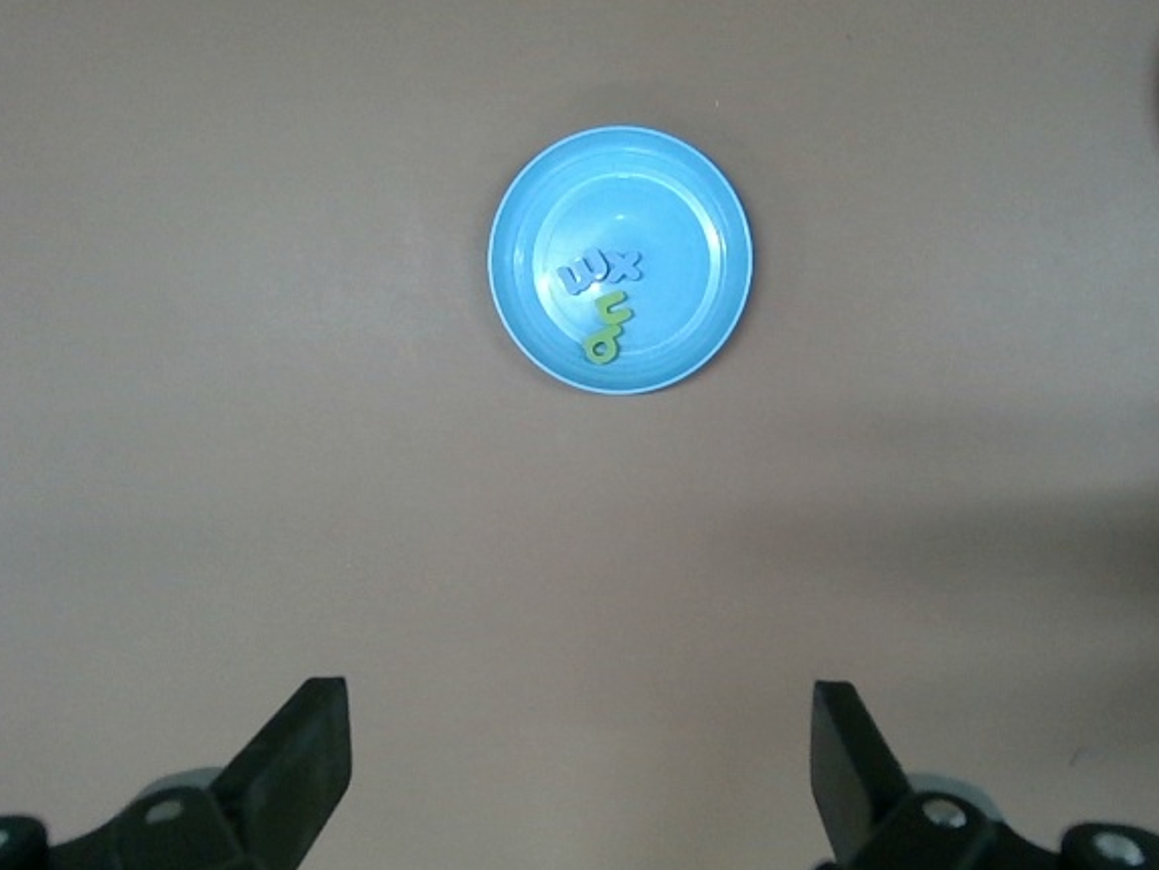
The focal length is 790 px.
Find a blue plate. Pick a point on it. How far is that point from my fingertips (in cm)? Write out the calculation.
Where the fingertips would meet: pixel (580, 726), depth ≈ 16.4 cm
Blue plate: pixel (619, 249), depth ≈ 60.5 cm
Ahead = object depth − fingertip depth = 60.5 − 16.4 = 44.1 cm
Right of the fingertips ≈ 0.3 cm
Down from the fingertips ≈ -20.1 cm
Straight-line distance = √(ahead² + right² + down²) = √(44.1² + 0.3² + (-20.1)²) = 48.5 cm
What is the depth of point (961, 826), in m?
0.101
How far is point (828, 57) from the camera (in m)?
0.590
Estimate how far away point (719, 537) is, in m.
0.631
